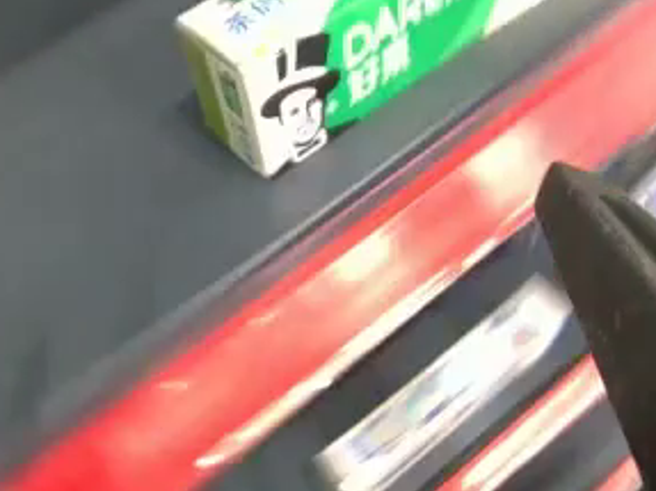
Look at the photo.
Is the surface at (x=108, y=471) in front of the surface at (x=606, y=215), as seen from the camera?
no
Is the surface at (x=654, y=393) in front of the surface at (x=234, y=62), as seen from the camera?
yes
Is the surface at (x=643, y=428) in front of the surface at (x=88, y=172), as seen from the camera?
yes
Estimate how far from the lens the surface at (x=33, y=334) is.
23.5 centimetres
